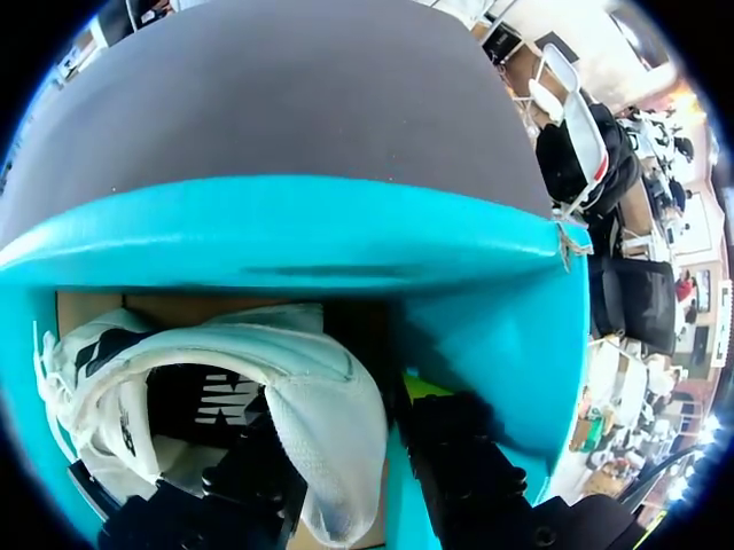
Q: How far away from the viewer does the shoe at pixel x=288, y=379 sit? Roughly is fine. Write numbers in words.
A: Six centimetres.
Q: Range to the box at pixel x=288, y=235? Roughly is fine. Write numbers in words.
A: Four centimetres.
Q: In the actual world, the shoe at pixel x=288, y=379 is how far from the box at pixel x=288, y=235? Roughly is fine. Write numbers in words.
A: Four centimetres.
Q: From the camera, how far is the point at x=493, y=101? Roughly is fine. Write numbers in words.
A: Twenty-four centimetres.
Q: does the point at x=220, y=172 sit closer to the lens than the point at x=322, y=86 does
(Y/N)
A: Y.
